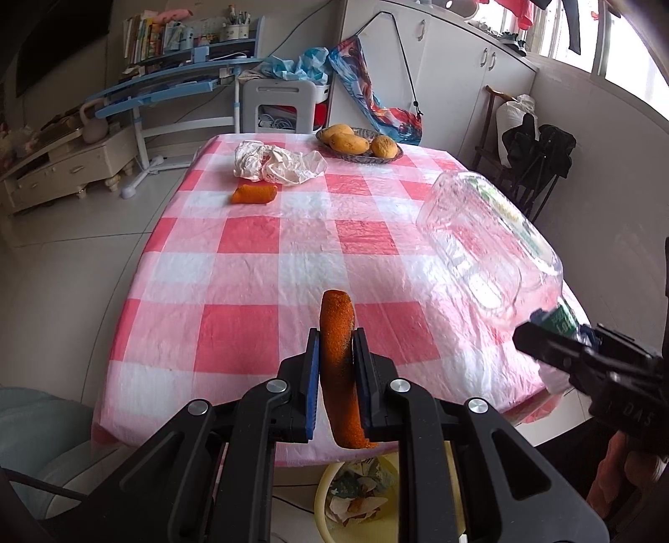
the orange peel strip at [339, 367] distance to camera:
10.5 centimetres
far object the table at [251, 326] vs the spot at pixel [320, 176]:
The spot at pixel [320, 176]
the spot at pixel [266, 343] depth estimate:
16.1 centimetres
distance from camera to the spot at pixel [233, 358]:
14.9 centimetres
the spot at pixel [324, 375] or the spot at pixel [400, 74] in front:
The spot at pixel [324, 375]
